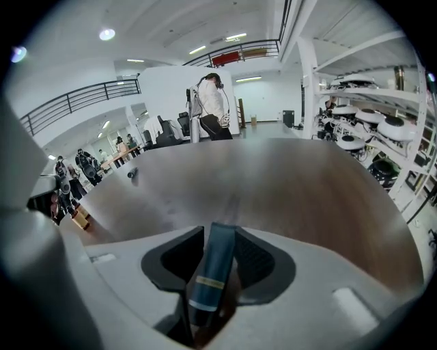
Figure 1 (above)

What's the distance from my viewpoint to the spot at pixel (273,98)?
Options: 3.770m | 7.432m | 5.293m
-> 3.770m
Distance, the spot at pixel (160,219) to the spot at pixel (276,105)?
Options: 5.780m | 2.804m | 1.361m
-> 5.780m
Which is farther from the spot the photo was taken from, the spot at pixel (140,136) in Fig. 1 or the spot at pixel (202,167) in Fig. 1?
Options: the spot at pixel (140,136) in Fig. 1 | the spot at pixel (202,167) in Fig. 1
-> the spot at pixel (140,136) in Fig. 1
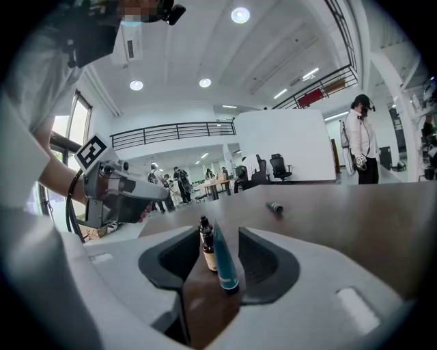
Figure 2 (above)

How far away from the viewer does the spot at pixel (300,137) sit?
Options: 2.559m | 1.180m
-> 2.559m
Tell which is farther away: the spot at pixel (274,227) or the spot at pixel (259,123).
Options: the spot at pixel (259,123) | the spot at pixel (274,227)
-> the spot at pixel (259,123)
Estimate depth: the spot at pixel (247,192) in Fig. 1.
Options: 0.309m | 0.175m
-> 0.175m
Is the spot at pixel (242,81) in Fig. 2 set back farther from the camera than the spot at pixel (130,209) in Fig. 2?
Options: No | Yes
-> Yes
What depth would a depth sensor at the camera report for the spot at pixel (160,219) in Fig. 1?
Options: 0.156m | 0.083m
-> 0.156m
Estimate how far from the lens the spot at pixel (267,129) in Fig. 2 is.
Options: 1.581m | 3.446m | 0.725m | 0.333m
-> 3.446m
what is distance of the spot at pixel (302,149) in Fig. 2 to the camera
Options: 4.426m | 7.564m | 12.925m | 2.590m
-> 2.590m
